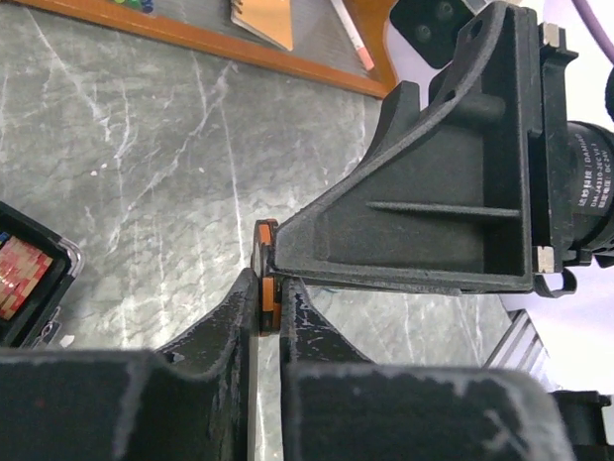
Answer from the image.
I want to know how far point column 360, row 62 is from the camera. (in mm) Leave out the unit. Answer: 605
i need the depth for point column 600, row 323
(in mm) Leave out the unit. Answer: 661
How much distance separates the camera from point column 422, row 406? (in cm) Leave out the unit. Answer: 3.3
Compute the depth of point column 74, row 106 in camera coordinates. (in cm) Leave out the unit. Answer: 31.7
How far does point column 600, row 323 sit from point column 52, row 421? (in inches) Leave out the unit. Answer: 31.3
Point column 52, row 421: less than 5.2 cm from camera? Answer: Yes.
